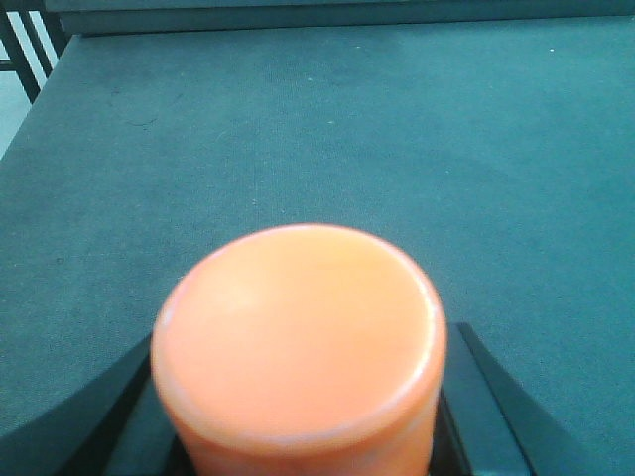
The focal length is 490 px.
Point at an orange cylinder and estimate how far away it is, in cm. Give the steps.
Position in the image: (299, 342)
Edges: (152, 350), (444, 350)
Size in pixels = 444 − 152 = 292 px
Physical size ≈ 4.6 cm
Distance from the camera = focal length × physical size / size in pixels = 490 × 4.6 / 292 = 7.7 cm
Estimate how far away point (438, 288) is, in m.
0.472
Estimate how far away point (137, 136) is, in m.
0.655
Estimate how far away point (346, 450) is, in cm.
6.5
